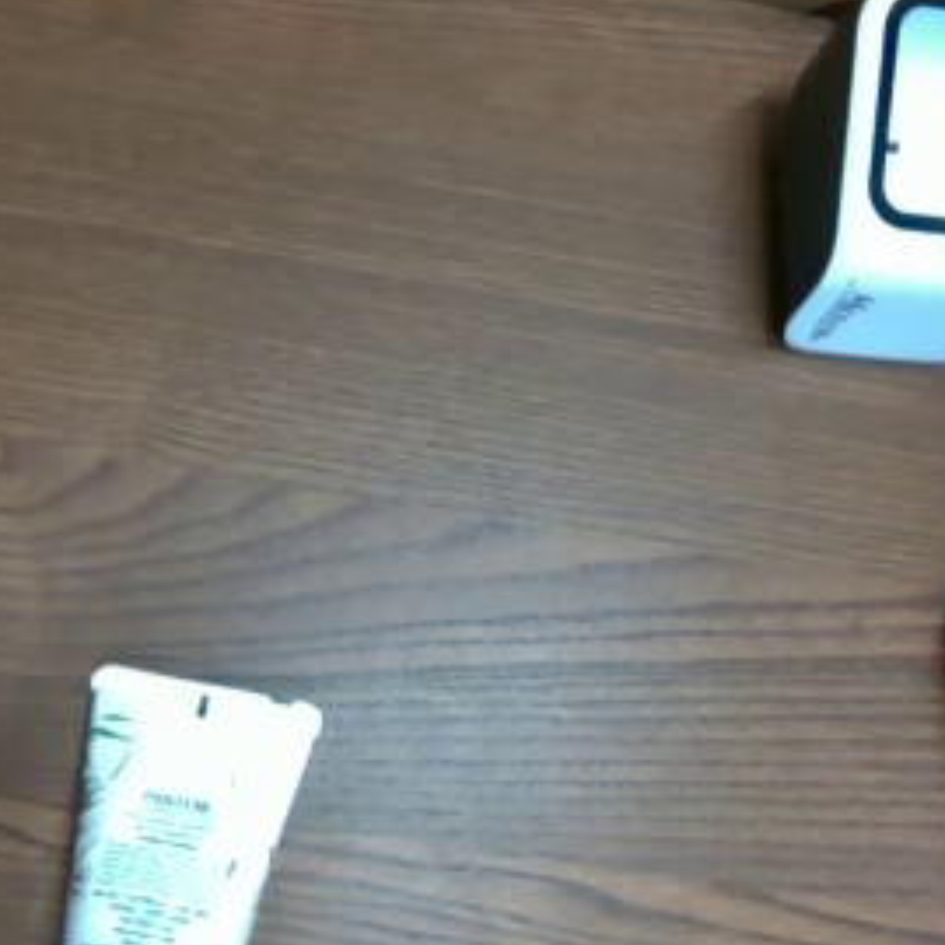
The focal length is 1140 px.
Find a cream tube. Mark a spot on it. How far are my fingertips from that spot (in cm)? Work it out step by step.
Where the fingertips would meet: pixel (367, 927), depth ≈ 9.5 cm
Cream tube: pixel (169, 908), depth ≈ 34.6 cm
Forward = object depth − fingertip depth = 34.6 − 9.5 = 25.1 cm
Right of the fingertips ≈ -6.3 cm
Down from the fingertips ≈ 8.3 cm
Total distance = √(forward² + right² + down²) = √(25.1² + (-6.3)² + 8.3²) = 27.2 cm
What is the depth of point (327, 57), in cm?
46.5
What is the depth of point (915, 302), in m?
0.42
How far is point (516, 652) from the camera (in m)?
0.41
